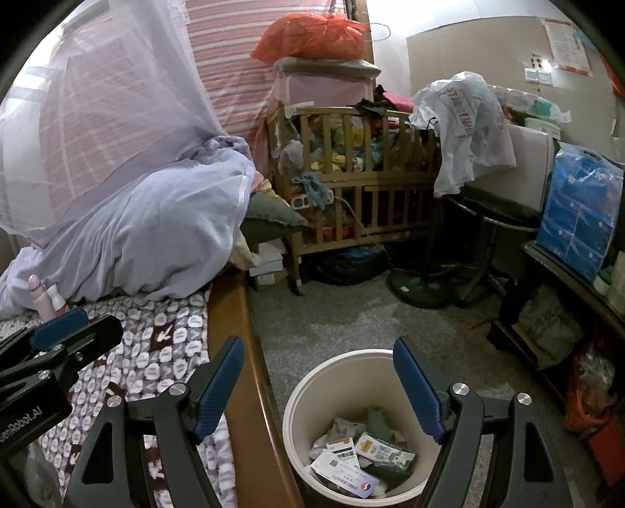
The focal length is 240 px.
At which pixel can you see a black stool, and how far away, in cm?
(492, 211), 69.4 cm

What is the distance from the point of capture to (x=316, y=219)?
1003 millimetres

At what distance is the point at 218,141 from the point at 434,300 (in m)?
1.02

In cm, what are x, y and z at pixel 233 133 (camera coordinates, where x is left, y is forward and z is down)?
(49.6, 122.9, -87.6)

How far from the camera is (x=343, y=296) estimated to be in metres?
1.12

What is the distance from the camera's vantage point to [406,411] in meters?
0.41

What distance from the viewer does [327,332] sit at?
93.0 cm

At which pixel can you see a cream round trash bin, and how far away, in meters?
(344, 364), 0.390 meters

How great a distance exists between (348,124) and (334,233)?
481 mm

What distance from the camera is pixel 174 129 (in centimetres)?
45.9

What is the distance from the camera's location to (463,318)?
91.8cm

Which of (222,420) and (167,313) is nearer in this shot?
(222,420)

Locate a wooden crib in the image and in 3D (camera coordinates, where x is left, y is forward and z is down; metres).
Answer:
(352, 188), at (-0.159, 0.962, -0.375)

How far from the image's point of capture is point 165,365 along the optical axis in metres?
0.28

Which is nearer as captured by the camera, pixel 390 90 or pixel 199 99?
pixel 199 99

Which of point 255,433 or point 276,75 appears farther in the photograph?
point 276,75

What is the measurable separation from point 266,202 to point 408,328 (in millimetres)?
741

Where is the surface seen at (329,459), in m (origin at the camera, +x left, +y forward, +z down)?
(-0.026, 0.339, 0.324)

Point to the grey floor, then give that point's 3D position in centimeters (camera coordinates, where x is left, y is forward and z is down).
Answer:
(352, 324), at (-15.3, 95.9, 19.4)

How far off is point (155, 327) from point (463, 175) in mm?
990

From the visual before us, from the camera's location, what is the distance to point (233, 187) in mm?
401
